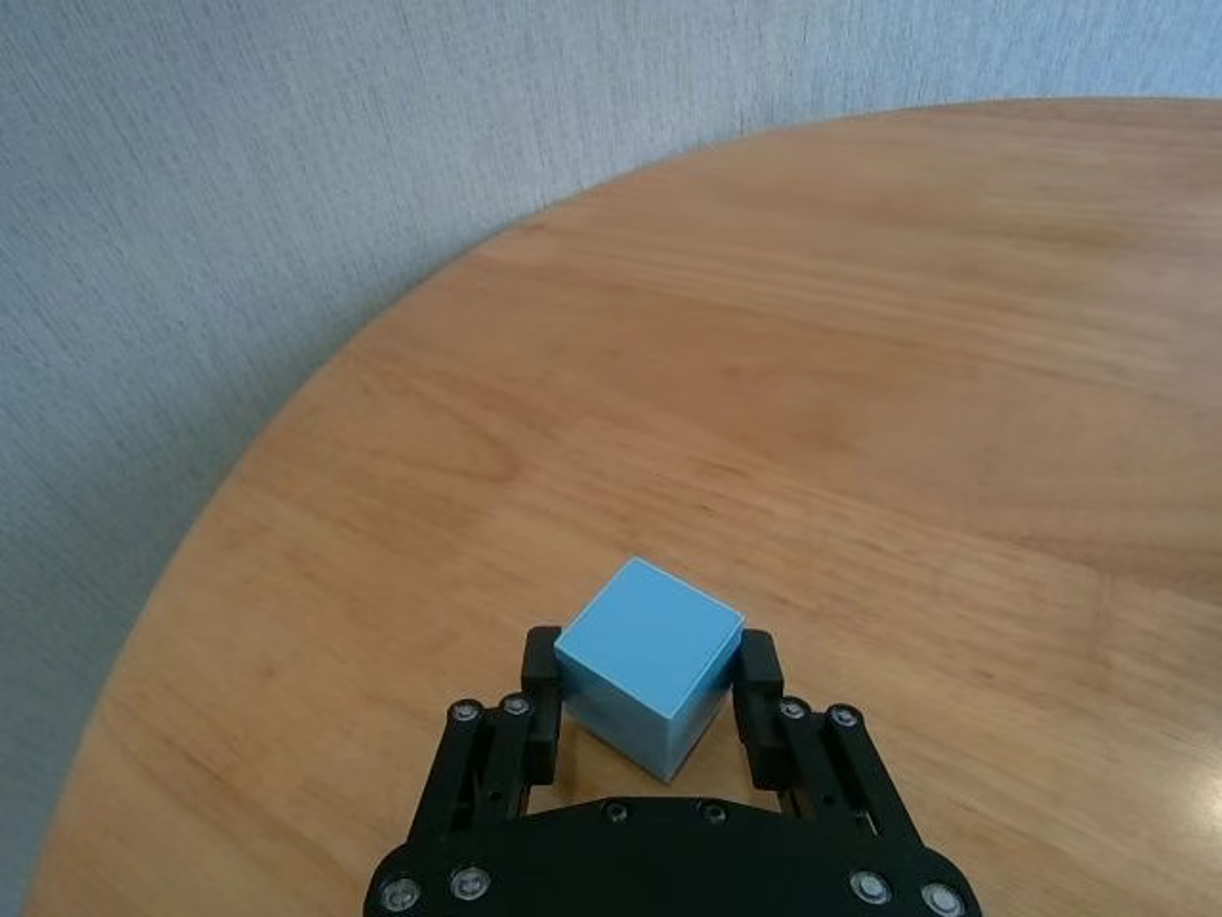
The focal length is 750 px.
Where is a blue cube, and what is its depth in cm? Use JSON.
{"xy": [646, 654], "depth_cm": 15.6}
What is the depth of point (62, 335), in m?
0.296
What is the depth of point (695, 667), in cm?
15.4
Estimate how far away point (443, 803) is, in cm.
12.4
